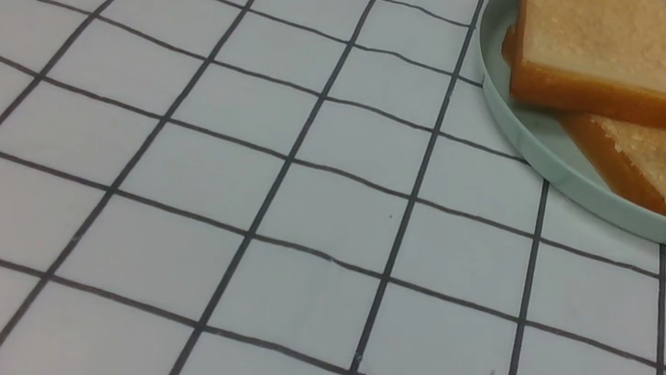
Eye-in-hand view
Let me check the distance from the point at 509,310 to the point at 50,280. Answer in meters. around 0.140 m
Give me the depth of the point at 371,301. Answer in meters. around 0.258 m
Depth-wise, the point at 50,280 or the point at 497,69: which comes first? the point at 50,280
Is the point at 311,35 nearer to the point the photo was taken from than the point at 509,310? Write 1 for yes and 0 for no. 0
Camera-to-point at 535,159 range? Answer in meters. around 0.307 m
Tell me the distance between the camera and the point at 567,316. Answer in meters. around 0.266 m
